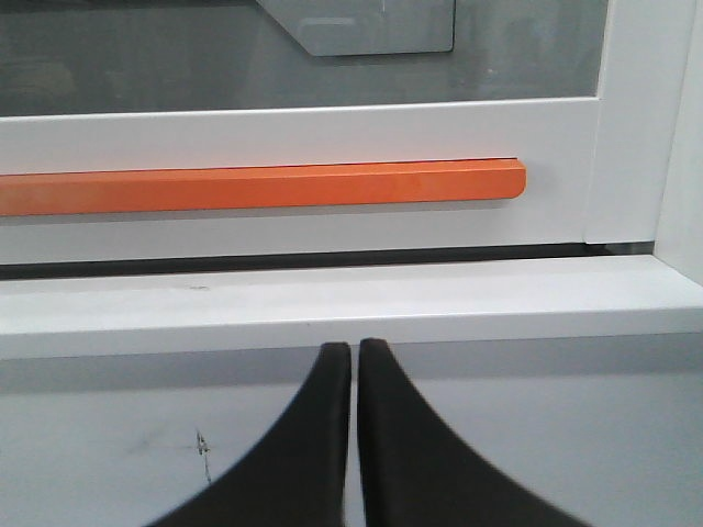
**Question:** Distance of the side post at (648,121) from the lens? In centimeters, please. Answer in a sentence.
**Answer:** The side post at (648,121) lies at roughly 36.5 centimeters from the camera.

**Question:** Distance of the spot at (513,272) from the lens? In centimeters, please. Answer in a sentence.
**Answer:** From the lens, the spot at (513,272) is about 39.0 centimeters away.

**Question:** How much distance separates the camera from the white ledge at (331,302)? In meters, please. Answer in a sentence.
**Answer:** Along the camera's viewing axis, the white ledge at (331,302) is 0.362 meters out.

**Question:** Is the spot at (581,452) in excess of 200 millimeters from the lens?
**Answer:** Yes

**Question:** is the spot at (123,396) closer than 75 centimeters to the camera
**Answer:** Yes

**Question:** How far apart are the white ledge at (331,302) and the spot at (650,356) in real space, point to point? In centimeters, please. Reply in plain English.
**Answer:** Straight-line distance, the white ledge at (331,302) to the spot at (650,356): 20.9 centimeters.

